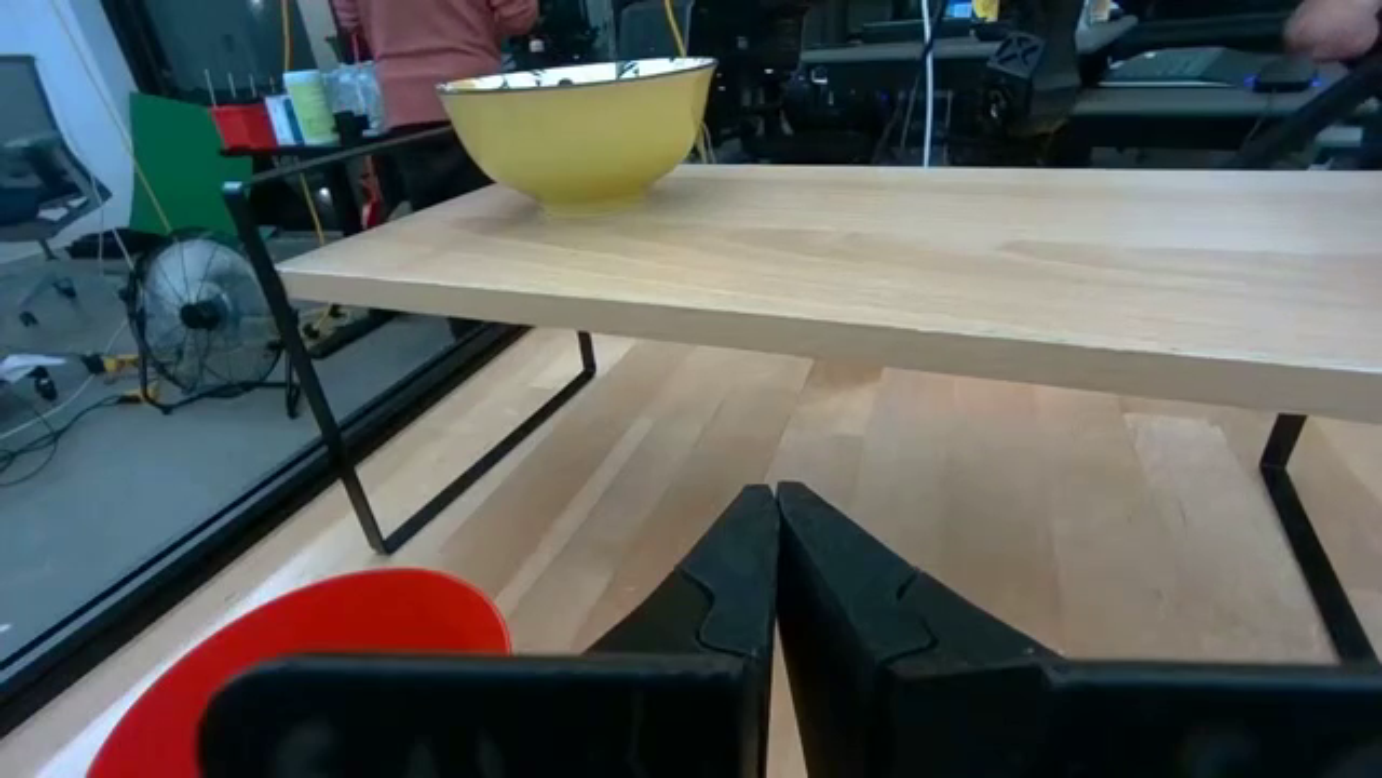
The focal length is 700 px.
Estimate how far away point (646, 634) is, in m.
0.062
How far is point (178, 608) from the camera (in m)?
0.328
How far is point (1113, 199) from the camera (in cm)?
27.0
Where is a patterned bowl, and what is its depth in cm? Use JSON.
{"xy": [577, 130], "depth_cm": 25.6}
